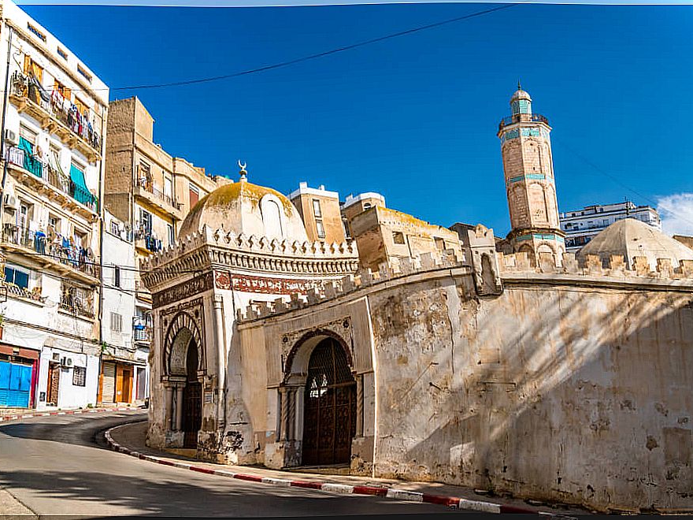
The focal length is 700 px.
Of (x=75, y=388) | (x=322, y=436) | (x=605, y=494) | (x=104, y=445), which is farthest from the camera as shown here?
(x=75, y=388)

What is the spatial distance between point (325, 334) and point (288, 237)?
4.61m

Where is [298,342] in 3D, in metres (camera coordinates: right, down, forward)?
(-0.91, 1.56, 13.28)

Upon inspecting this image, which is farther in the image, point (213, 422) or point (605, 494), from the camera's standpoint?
point (213, 422)

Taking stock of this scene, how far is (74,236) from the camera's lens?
24.4m

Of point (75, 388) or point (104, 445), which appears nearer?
point (104, 445)

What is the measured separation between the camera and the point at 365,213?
29860 millimetres

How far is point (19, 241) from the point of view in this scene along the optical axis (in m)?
21.6

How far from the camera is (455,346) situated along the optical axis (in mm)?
10650

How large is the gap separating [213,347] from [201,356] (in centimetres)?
58

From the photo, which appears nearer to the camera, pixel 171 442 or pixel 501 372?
pixel 501 372

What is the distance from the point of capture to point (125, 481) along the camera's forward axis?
9.79m

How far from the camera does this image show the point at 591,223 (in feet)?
173

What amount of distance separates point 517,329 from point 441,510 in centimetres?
306

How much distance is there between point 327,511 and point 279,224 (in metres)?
9.74

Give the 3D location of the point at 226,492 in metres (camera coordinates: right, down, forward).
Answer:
(-1.64, 3.17, 9.54)

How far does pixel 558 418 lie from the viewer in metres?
9.80

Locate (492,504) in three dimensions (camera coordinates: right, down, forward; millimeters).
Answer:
(1804, 3020, 8627)

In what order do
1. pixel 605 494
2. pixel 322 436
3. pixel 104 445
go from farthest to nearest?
pixel 104 445 > pixel 322 436 > pixel 605 494

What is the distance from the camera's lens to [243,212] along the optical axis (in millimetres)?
16497

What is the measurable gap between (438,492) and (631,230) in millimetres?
9409

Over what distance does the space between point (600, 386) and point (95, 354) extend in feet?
68.7

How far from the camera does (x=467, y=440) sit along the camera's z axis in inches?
401
